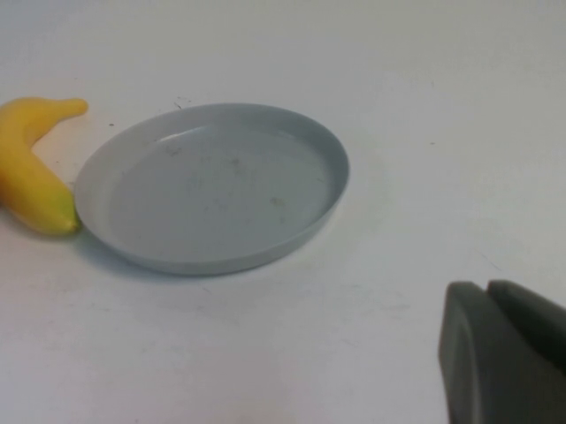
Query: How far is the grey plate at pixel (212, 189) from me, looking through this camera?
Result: about 39.7 cm
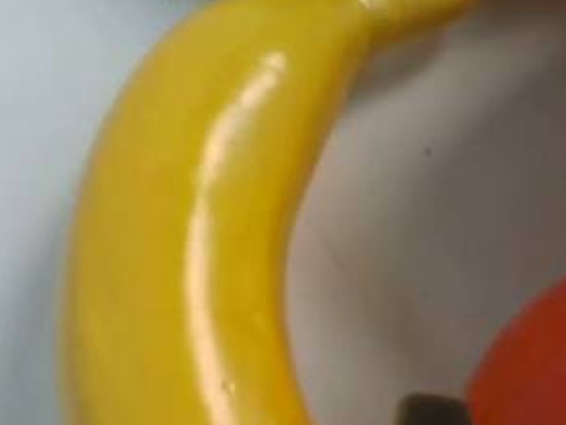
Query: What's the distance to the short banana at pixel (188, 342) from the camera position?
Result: about 17.0 cm
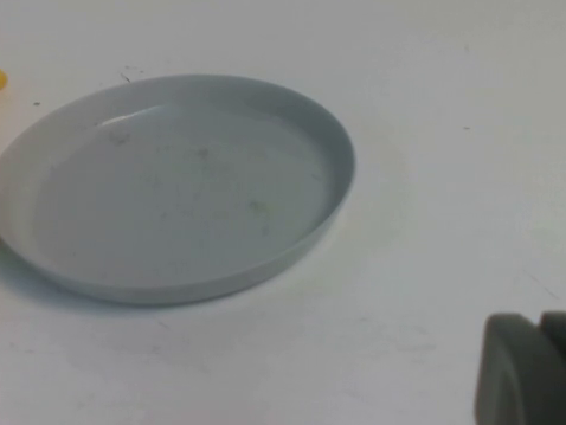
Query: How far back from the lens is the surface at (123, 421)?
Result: about 28.2 cm
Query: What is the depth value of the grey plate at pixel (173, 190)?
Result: about 39.6 cm
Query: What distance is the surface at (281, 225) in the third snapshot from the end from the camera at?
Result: about 36.2 cm
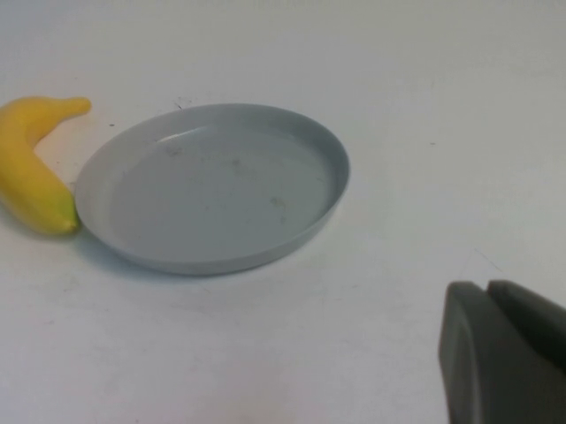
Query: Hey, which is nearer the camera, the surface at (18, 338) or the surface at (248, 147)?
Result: the surface at (18, 338)
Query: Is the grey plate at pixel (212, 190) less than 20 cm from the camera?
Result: no
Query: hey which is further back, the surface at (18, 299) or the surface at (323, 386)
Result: the surface at (18, 299)
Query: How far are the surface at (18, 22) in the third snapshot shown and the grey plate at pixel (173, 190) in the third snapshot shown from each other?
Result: about 27.4 cm
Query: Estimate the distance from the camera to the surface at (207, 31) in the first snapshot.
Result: about 63.9 cm
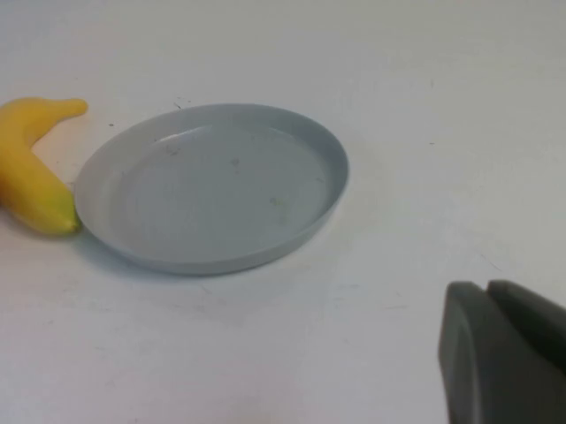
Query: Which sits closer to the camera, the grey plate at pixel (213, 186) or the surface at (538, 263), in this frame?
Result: the surface at (538, 263)
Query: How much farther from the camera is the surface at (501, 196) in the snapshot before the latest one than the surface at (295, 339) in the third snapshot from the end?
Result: 7.2 cm
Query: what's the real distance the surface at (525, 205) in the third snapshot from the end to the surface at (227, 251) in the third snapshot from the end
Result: about 16.1 cm
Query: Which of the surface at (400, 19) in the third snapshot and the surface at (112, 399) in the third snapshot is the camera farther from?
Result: the surface at (400, 19) in the third snapshot
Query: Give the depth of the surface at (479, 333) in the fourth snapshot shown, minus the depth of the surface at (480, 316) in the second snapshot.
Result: -10.6 cm
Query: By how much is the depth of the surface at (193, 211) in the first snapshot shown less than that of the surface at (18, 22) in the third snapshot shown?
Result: 20.0 cm
